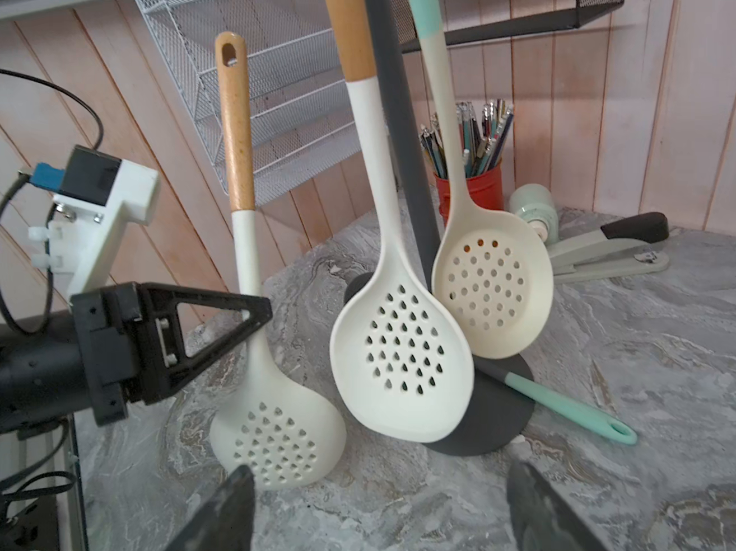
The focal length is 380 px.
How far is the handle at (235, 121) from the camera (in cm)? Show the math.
Physical span ≈ 12.2 cm
Endpoints: (229, 32), (242, 209)
Span in the image = √((242 - 229)² + (209 - 32)²) = 177 px
Distance from the camera = focal length × physical span / span in the image = 380 × 12.2 / 177 = 26.2 cm
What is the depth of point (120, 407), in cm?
20.5
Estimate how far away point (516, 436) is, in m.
0.332
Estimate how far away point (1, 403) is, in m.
0.192
